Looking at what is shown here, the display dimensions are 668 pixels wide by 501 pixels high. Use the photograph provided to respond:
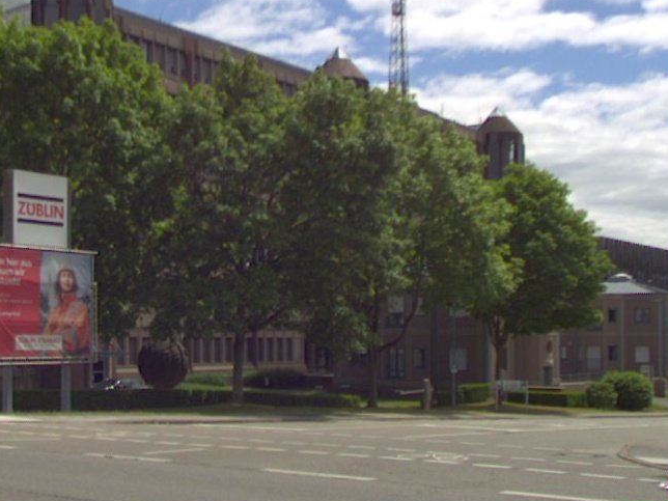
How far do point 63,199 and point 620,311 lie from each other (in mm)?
59688

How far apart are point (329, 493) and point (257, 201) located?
25.8m

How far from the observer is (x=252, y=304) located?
30.4m

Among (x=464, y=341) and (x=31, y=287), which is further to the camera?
(x=464, y=341)

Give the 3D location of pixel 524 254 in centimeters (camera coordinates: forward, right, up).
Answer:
(4824, 815, -23)

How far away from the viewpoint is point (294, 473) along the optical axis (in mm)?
12488

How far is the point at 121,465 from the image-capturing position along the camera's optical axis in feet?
42.9

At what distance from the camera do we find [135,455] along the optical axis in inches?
568

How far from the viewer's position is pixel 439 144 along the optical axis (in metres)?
39.6

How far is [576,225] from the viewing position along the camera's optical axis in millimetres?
48821

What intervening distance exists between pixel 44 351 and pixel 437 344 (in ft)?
105

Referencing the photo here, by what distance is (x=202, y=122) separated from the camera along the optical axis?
3203 cm

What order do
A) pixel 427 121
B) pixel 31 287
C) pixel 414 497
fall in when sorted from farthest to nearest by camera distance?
pixel 427 121 > pixel 31 287 > pixel 414 497

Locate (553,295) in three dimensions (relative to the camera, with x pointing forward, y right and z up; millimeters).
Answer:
(47344, 9220, -1952)

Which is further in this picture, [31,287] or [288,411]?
[288,411]

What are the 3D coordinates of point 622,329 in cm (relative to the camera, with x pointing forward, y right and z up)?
(6788, 1725, -480)

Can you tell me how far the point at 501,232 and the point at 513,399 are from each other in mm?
18869

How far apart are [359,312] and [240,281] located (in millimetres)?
10358

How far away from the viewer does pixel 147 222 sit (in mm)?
33114

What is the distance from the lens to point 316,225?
3103 cm

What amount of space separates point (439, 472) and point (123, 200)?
2211 cm

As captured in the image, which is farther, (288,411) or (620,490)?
(288,411)

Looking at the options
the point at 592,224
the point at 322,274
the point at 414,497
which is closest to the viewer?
the point at 414,497
